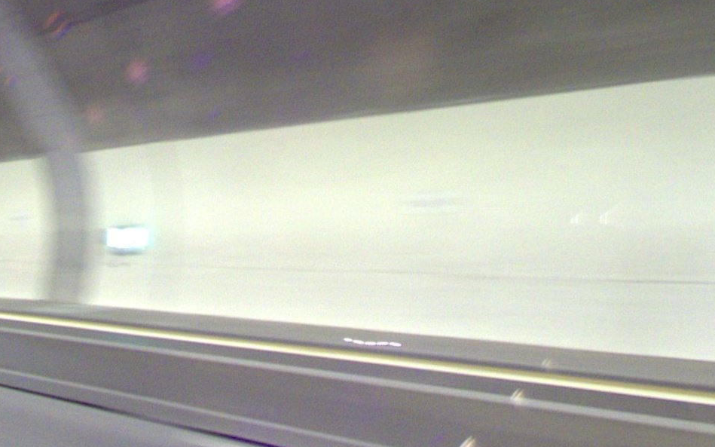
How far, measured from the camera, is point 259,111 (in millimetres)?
11720

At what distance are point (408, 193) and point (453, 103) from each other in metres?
1.37

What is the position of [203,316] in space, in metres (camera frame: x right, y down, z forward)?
(-2.46, 1.46, 11.81)

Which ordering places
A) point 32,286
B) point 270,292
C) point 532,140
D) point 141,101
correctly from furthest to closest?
point 32,286 > point 141,101 > point 270,292 > point 532,140

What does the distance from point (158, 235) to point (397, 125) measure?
5261 millimetres

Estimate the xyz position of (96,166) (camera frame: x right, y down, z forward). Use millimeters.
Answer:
(-5109, -1095, 14173)

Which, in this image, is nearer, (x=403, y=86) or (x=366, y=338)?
(x=366, y=338)

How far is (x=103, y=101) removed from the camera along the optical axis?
1332 centimetres

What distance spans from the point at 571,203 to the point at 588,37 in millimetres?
1900

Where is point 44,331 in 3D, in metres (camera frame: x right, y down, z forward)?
(-4.63, 1.57, 10.61)

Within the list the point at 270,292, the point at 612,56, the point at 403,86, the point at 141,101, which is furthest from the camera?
the point at 141,101

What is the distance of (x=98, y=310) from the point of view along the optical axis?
12.5m

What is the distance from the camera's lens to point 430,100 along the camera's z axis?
10257mm

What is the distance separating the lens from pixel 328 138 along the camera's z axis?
1122 cm

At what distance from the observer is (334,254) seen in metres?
11.3

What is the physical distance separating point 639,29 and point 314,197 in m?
4.91

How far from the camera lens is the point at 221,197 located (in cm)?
1256

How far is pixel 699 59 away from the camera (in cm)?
859

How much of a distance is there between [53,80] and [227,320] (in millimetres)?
5978

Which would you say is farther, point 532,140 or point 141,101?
point 141,101

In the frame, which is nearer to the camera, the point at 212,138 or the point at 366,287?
the point at 366,287

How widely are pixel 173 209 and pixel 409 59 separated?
5.33 metres

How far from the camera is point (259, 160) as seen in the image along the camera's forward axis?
12.0 m
